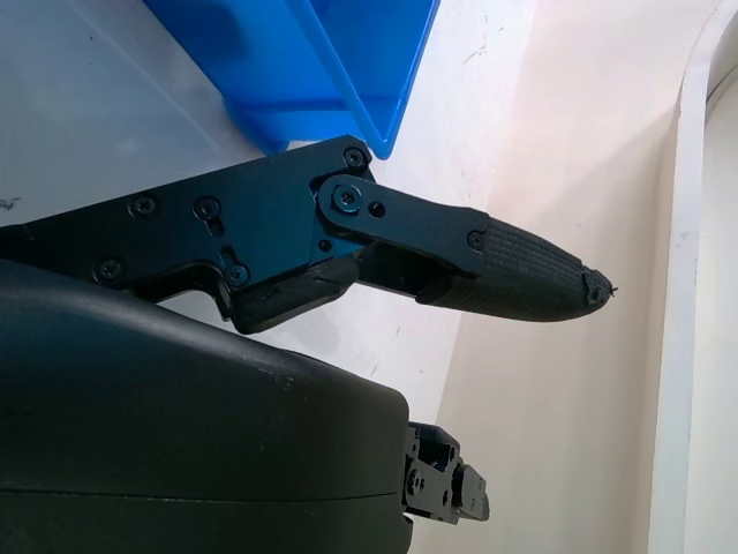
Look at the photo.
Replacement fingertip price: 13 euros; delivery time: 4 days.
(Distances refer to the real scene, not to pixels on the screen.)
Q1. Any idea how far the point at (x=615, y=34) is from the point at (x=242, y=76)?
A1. ~25.5 inches

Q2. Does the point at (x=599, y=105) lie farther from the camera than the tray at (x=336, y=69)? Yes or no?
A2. Yes.

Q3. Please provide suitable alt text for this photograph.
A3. A black robotic gripper above a pale surface, near a blue plastic container.

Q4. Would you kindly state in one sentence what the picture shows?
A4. The picture shows a close view of a black robotic gripper, with a blue plastic container and a pale surface with a raised white edge around it.

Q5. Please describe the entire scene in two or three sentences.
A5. A black mechanical gripper with a jointed, textured finger extends from the left over a pale surface. A bright blue plastic container is partly visible at the top, and a raised white edge runs along the right side. A rounded black housing occupies the lower left, with a second mechanical part protruding from its end.

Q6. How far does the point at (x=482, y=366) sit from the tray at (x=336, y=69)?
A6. It comes to 24.0 inches.

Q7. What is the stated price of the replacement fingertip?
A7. The stated price of the replacement fingertip is 13 euros.

